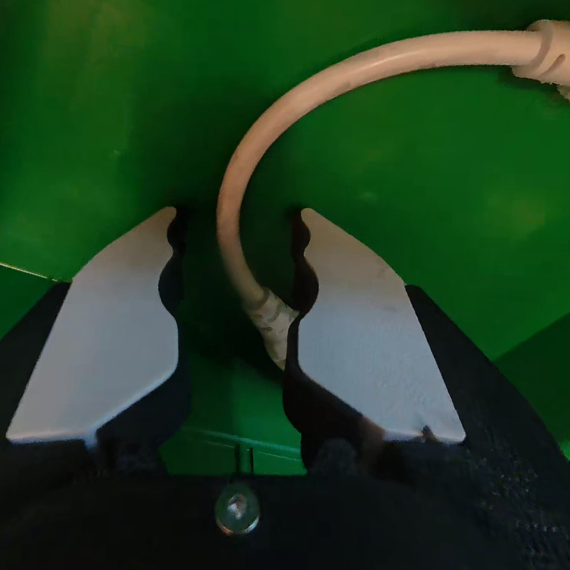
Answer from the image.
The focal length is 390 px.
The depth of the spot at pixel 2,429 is 60 mm.
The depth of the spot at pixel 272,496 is 55 mm.
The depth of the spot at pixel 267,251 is 159 mm.
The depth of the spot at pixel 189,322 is 182 mm.
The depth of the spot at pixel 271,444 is 174 mm.
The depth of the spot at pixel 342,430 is 72 mm.
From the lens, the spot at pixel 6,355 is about 71 mm away.
